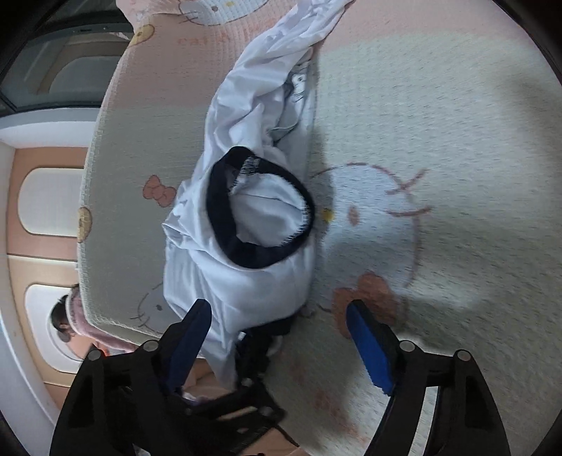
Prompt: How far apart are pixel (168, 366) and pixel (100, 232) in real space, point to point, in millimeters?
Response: 277

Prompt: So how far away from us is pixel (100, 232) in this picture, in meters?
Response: 0.229

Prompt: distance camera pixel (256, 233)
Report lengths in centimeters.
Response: 13.2

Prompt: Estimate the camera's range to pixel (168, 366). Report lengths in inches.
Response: 2.5

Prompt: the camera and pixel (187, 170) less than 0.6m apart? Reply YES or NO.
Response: YES

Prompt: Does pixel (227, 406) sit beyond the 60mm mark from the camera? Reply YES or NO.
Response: YES

